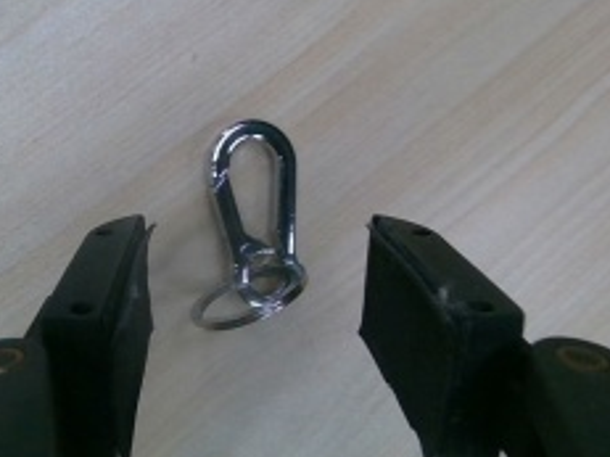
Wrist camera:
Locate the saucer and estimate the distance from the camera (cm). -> There isn't a saucer in this view.
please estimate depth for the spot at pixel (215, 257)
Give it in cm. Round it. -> Depth: 15 cm.
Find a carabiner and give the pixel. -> (252, 217)
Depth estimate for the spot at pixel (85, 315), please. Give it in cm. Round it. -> Maybe 7 cm.
